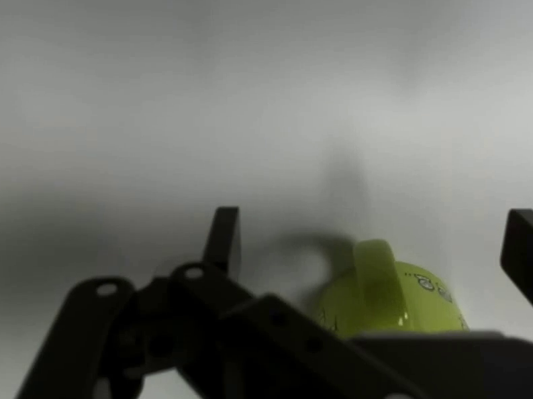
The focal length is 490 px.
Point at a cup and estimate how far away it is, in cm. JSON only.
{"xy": [389, 296], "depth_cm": 20.1}
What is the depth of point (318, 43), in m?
0.234
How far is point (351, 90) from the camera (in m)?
0.243
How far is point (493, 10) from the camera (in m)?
0.226
